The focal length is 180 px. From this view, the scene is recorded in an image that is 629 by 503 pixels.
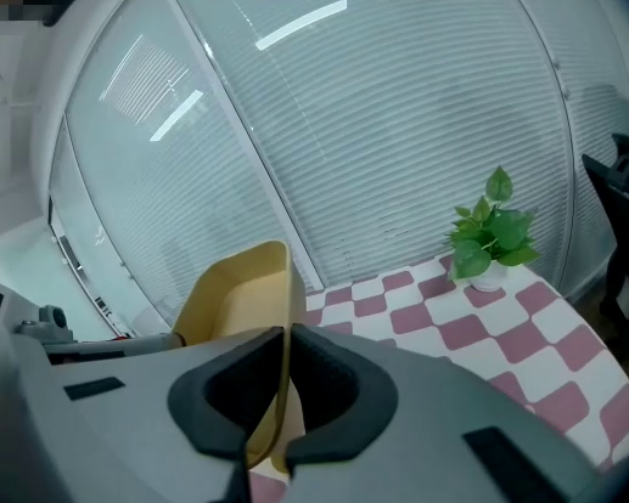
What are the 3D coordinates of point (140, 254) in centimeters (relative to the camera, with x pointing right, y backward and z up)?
(-91.3, -72.8, -3.8)

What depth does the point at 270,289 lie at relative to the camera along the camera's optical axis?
0.17 metres

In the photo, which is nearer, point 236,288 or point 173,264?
point 236,288

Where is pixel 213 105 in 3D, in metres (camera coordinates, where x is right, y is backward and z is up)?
(-0.290, -0.394, 0.433)

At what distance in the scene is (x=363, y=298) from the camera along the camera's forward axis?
493 millimetres

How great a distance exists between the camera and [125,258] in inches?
30.37

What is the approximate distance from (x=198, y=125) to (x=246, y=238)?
0.41 meters

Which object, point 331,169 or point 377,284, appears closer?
point 331,169

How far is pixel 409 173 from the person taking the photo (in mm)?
432

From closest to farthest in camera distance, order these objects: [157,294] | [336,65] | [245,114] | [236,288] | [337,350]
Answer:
[337,350], [236,288], [336,65], [245,114], [157,294]

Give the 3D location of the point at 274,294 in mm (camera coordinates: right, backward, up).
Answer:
(-35, -160, -39)

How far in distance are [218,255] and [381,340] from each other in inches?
23.62

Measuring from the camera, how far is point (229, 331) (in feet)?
0.50

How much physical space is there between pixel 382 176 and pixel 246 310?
452 mm

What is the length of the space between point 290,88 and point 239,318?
1.741 feet

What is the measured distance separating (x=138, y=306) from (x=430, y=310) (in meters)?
1.66

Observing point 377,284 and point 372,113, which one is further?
point 377,284

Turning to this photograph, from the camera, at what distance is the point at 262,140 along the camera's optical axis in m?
0.44

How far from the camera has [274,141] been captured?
0.44 m

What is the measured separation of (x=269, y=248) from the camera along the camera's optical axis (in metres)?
0.16

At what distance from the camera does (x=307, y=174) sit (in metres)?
0.47

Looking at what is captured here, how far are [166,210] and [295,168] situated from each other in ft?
1.83

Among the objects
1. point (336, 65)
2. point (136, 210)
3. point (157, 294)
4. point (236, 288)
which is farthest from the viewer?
point (157, 294)
